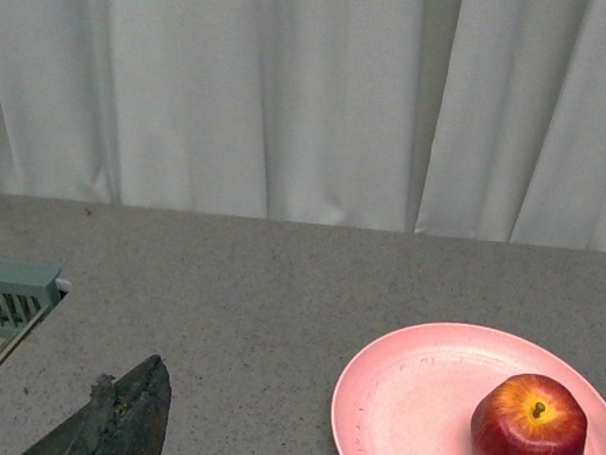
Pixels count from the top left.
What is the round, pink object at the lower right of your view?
A plate

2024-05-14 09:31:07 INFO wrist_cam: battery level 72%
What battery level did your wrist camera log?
72%

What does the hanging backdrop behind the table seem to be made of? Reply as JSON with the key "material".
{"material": "fabric"}

From where this photo was taken, how far away is the surface at x=529, y=283? [millimetres] No need to be exact. Just the number.
626

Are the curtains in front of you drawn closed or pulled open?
Drawn closed

Relative to the camera, is the apple at x=529, y=434 farther off than the surface at x=386, y=168? Reply YES or NO.
NO.

how far behind the plate at x=407, y=416, depth-wise, is the surface at x=371, y=178? [millimetres] No need to be exact. Just the number.
262

